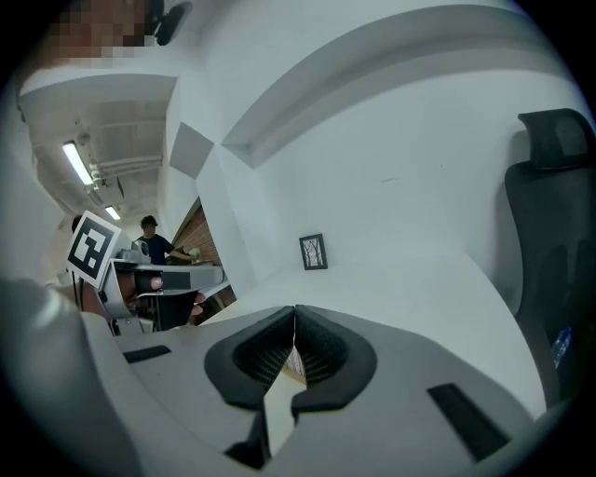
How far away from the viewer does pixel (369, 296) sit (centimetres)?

34.1cm

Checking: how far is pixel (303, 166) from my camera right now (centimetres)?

54.8cm

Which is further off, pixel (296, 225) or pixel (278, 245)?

Pixel (278, 245)

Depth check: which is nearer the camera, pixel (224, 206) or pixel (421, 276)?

Pixel (421, 276)

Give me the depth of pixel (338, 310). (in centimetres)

33.3cm

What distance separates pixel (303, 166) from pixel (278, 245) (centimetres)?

41.9cm

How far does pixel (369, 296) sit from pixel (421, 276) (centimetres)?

17.0cm

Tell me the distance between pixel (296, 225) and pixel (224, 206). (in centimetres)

36.4cm

